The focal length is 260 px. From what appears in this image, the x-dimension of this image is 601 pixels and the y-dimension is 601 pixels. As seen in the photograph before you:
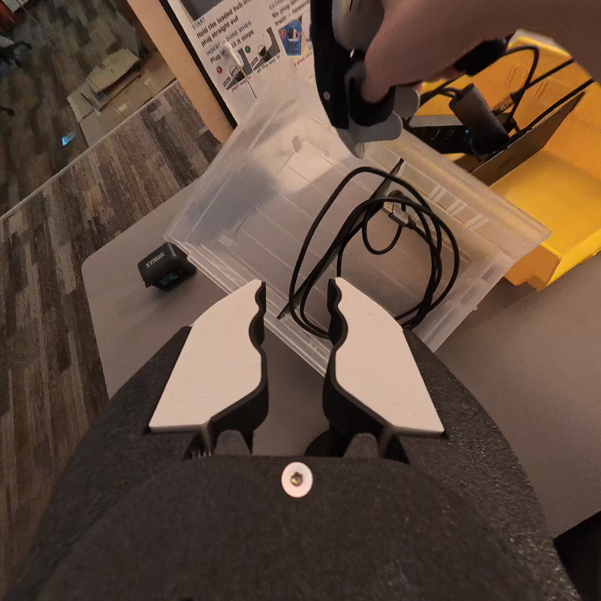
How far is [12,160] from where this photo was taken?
2566mm

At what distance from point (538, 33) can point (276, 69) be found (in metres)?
0.306

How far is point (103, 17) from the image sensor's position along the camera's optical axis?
312.8 cm

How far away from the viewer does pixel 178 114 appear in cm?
197.6

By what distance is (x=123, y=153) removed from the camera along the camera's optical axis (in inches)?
79.58

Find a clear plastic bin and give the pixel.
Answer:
(245,198)

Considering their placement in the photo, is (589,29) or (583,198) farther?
(583,198)

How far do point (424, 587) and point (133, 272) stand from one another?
2.033 ft

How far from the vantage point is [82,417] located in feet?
4.380

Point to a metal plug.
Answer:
(400, 218)

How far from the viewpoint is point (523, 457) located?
281 millimetres

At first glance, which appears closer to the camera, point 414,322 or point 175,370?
point 175,370

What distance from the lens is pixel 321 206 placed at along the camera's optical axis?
1.098 ft

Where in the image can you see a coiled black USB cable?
[312,231]

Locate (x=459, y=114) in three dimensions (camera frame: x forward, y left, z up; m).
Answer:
(0.321, -0.200, 0.234)

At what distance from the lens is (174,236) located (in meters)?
0.283

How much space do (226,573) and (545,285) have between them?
38.0 centimetres

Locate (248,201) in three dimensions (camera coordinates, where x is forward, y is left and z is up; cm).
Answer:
(34.5, 7.0, 13.3)

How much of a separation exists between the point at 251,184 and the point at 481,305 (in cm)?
34.0

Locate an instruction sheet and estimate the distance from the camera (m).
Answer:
(245, 42), 0.302 m

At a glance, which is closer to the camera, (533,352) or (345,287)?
(345,287)

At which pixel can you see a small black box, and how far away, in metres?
(166, 268), 0.438 metres
